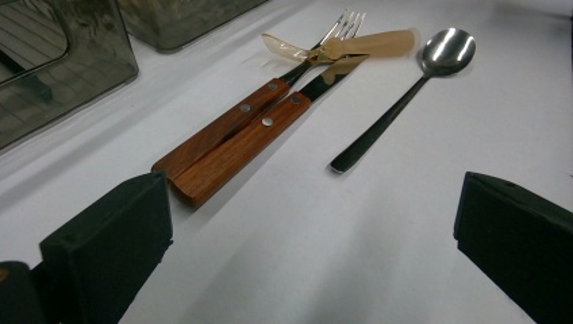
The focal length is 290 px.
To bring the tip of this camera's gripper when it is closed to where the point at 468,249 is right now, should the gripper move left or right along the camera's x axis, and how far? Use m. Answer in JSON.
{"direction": "right", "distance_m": 0.040}

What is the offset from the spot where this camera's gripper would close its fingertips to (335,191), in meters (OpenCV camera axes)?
(0.016, 0.008, 0.040)

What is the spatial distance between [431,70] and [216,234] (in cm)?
20.6

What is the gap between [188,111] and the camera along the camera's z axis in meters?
0.178

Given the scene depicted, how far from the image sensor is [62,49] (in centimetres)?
14.6

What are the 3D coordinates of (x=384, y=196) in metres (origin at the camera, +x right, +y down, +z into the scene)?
(0.052, 0.018, 0.155)

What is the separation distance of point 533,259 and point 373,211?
0.086m

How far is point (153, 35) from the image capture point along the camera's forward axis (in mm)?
202

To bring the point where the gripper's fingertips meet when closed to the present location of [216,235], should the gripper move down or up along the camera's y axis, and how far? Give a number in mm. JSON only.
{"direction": "down", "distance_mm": 25}

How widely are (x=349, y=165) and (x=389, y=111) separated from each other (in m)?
0.061

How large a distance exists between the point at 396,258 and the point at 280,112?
0.098 m

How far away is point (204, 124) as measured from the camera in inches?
6.79

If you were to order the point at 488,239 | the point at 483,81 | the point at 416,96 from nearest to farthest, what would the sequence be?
the point at 488,239 → the point at 416,96 → the point at 483,81

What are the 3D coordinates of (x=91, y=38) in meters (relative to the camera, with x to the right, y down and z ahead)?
(-0.103, -0.066, 0.154)

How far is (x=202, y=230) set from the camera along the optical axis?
0.433 ft

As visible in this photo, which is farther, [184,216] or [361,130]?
[361,130]

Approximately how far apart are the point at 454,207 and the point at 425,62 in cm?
13.2

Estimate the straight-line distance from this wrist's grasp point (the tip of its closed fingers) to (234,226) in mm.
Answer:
46

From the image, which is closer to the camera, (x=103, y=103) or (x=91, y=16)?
(x=91, y=16)

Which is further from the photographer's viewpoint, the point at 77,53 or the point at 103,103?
the point at 103,103

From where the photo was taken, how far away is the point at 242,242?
0.131m

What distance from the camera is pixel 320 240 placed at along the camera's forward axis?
0.445 ft

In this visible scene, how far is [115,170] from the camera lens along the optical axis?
0.147 m

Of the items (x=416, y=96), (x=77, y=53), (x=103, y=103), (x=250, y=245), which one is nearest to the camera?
(x=250, y=245)

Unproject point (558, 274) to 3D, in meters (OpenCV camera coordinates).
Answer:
(0.055, 0.023, 0.059)

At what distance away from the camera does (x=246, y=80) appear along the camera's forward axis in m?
0.202

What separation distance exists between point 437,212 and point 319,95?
10.1 cm
